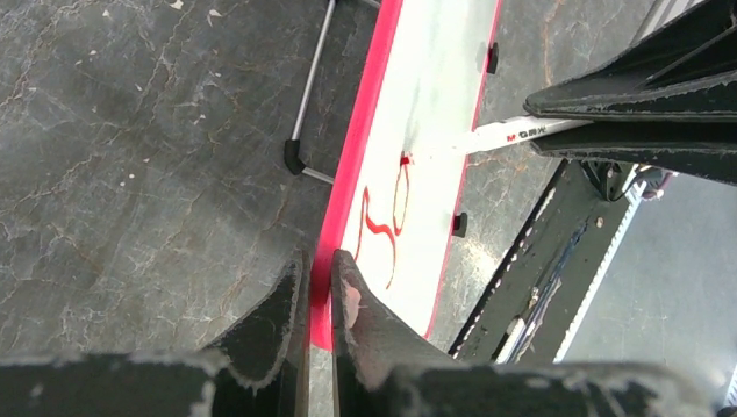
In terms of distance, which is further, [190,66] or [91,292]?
[190,66]

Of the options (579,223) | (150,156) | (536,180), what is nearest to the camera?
(150,156)

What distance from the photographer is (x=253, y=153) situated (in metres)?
0.346

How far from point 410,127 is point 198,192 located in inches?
6.72

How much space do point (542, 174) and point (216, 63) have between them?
1.144 ft

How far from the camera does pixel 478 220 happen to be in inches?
18.61

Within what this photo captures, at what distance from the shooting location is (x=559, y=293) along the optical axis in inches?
21.08

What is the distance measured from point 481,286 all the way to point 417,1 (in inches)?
13.26

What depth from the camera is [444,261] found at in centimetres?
42.8

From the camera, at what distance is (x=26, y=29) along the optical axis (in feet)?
0.873

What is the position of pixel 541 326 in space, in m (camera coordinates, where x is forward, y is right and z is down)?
(0.518, 0.171, 0.118)

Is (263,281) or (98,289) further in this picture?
(263,281)

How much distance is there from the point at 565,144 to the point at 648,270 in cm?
53.1

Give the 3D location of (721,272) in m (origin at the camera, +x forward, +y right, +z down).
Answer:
(0.755, 0.500, 0.091)

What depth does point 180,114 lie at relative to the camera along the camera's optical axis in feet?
1.038

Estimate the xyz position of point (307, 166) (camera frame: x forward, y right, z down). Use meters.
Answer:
(0.370, -0.046, -0.031)

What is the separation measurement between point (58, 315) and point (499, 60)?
425 millimetres

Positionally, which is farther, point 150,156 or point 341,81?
point 341,81

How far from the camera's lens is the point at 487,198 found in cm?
48.0

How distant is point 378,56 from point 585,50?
504 mm

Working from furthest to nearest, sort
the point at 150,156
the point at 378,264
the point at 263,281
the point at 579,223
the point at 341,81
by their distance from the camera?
the point at 579,223
the point at 341,81
the point at 263,281
the point at 150,156
the point at 378,264

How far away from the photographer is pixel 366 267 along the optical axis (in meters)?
0.185

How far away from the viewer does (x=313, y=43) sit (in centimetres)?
37.5
